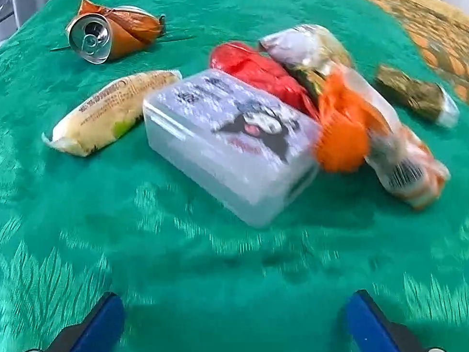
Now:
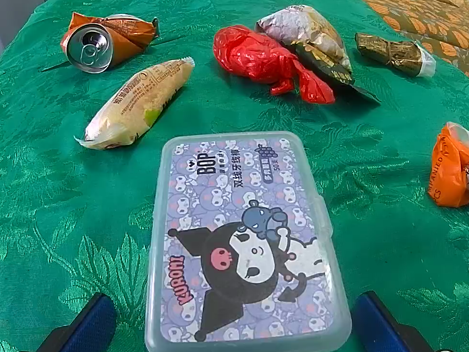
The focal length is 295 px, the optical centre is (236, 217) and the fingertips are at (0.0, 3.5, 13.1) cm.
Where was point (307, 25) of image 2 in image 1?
[315, 50]
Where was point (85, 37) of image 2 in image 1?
[88, 27]
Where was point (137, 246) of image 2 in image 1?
[61, 261]
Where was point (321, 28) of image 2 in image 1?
[331, 55]
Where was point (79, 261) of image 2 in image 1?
[12, 263]
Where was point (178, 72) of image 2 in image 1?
[162, 85]
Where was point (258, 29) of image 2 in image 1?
[260, 49]
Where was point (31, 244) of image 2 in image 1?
out of view
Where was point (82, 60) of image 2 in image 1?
[84, 49]
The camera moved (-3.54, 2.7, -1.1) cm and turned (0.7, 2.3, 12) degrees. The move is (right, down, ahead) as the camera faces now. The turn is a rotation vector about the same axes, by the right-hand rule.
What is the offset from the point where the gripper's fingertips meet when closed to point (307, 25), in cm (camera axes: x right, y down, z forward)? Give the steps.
Match in image 1: (315, 50)
Lens distortion: too large to triangulate
Depth by eye ≈ 20.5 cm
Right of the camera ≈ 6.0 cm
Down from the camera ≈ -16.3 cm
From the fingertips = (right, down, depth) - fingertips = (6.0, -16.3, 20.5) - (0.0, 3.5, 13.1) = (6.0, -19.8, 7.4) cm
Between the fingers? no
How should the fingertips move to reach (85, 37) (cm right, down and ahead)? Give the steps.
Match in image 1: (88, 27)
Lens distortion: too large to triangulate
Depth by eye ≈ 20.4 cm
Right of the camera ≈ -13.7 cm
Down from the camera ≈ -16.3 cm
From the fingertips = (right, down, depth) - fingertips = (-13.7, -16.3, 20.4) - (0.0, 3.5, 13.1) = (-13.7, -19.8, 7.3) cm
Between the fingers? no
